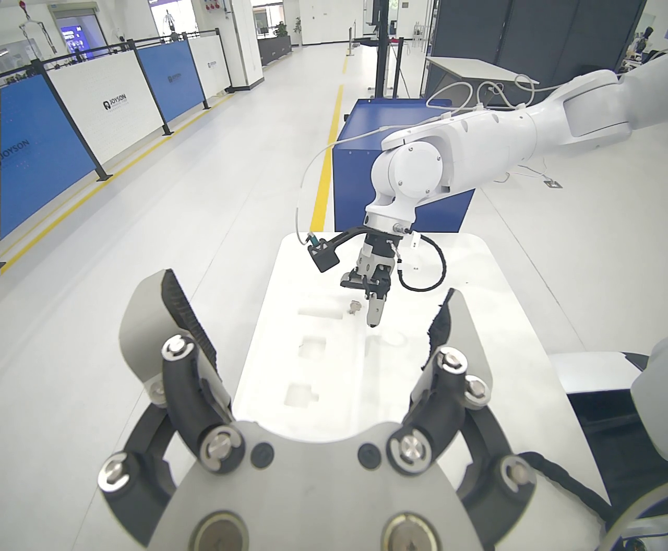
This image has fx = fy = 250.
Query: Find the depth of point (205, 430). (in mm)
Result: 66
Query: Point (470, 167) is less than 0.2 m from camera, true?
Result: no
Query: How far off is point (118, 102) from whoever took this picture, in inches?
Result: 112.4
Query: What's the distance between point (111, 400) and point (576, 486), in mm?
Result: 1487
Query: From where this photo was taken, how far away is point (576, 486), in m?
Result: 0.307
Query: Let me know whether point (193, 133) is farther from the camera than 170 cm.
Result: yes
